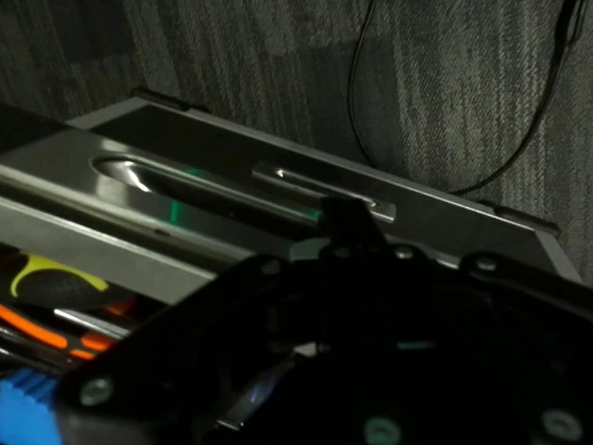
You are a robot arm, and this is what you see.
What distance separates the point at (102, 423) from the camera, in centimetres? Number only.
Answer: 7.5
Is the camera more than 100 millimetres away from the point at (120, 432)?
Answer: No
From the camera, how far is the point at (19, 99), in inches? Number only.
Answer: 45.2
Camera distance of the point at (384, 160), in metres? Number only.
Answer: 1.039
